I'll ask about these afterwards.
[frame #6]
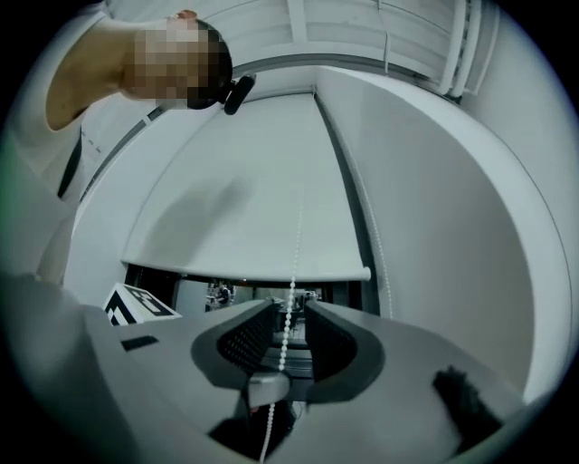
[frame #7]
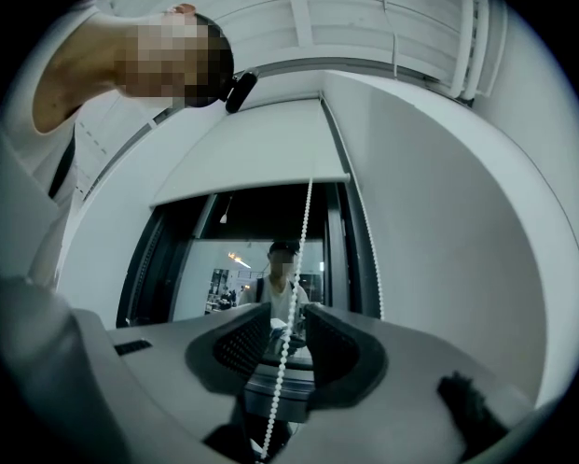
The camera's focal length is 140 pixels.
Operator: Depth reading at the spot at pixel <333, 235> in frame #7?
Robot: approximately 31.8 centimetres
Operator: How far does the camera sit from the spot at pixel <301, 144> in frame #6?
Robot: approximately 40.1 centimetres
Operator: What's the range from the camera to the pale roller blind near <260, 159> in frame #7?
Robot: approximately 42.4 centimetres
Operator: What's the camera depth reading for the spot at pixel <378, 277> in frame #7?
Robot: approximately 21.8 centimetres
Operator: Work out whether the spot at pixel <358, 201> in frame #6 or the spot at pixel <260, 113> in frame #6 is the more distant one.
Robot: the spot at pixel <260, 113> in frame #6
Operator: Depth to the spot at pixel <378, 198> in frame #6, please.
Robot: approximately 22.0 centimetres
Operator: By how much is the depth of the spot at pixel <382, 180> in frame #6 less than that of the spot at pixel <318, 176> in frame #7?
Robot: 13.7 centimetres
